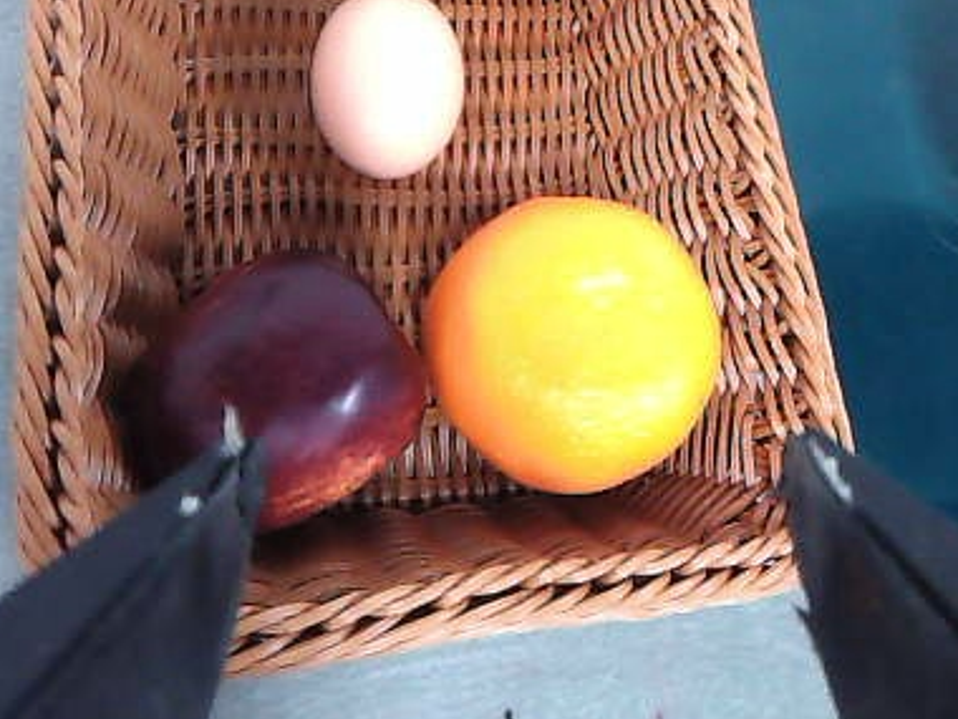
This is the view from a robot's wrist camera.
> Turn this picture upside down. Is the egg at (386, 61) then on the left or right of the orange at (571, 326)?
right
> Suppose something hits the egg at (386, 61) on the side next to the orange at (571, 326). Does the egg at (386, 61) move right or left in the image?
left
> In pixel coordinates where y counts downward from the top row, which of the orange at (571, 326) or the egg at (386, 61) has the larger y value?
the orange
